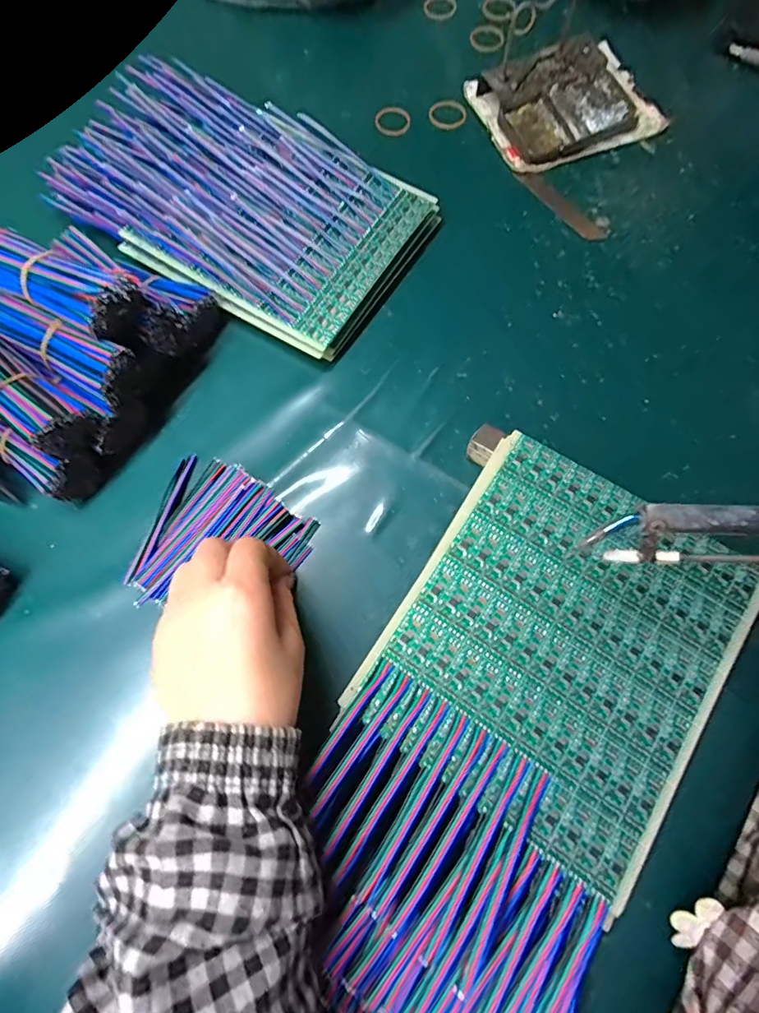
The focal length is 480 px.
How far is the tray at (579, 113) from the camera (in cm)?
43.0
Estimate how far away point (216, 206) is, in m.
0.368
